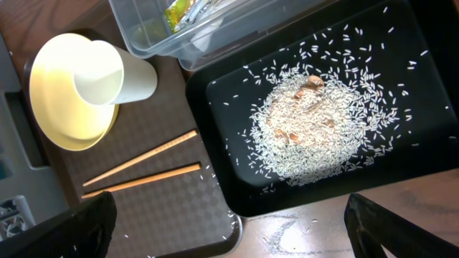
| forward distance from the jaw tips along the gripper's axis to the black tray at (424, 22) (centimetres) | 18.6 |
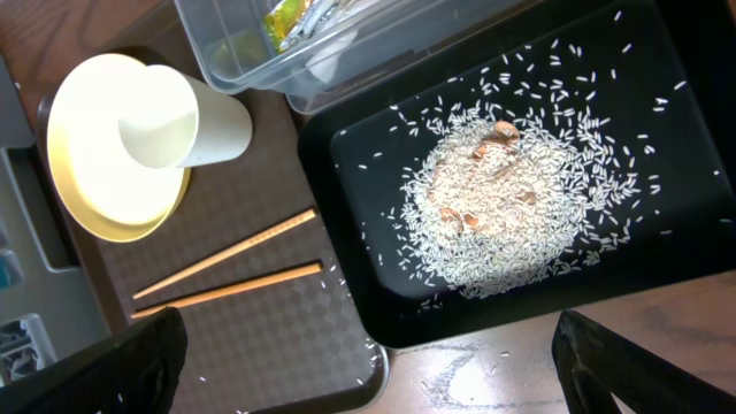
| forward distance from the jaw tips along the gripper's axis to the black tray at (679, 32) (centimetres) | 18.7 |
